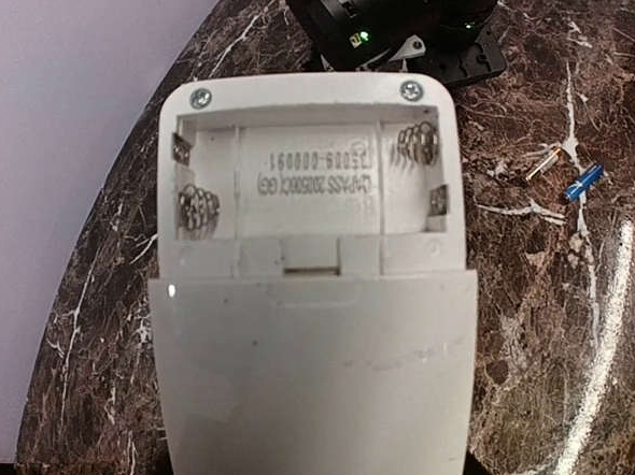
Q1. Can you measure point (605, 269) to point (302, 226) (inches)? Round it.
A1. 10 inches

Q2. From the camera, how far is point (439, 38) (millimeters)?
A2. 211 millimeters

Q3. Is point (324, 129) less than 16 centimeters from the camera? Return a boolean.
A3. True

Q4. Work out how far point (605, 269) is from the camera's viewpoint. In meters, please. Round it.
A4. 0.21 meters

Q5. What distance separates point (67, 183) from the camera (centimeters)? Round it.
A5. 49 centimeters

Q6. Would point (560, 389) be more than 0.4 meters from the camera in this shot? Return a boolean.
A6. False

